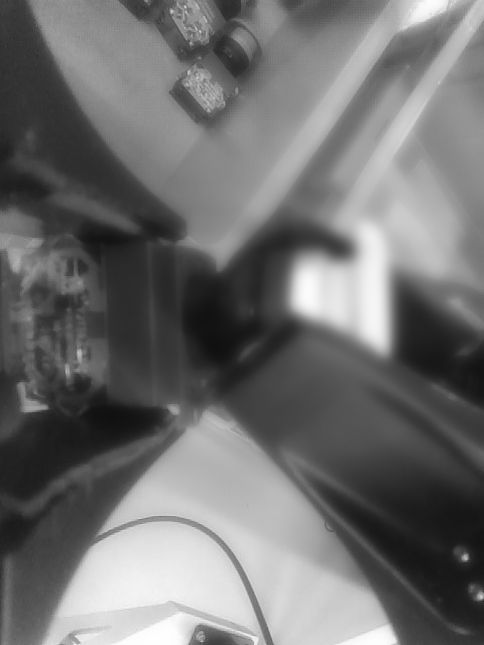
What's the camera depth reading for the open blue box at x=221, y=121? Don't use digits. Sixteen inches.
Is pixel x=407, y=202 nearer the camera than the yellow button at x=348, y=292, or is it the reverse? The yellow button at x=348, y=292.
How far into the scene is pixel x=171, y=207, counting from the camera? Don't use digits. Fourteen inches.
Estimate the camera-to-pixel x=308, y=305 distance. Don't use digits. Three inches.
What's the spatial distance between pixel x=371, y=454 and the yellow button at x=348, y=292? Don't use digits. One inch.
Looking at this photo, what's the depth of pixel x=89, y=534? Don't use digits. Three inches.
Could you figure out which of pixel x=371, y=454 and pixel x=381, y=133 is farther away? Pixel x=381, y=133.
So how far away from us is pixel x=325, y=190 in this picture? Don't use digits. Thirteen inches.
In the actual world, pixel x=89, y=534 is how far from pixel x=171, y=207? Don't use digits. Thirteen inches.
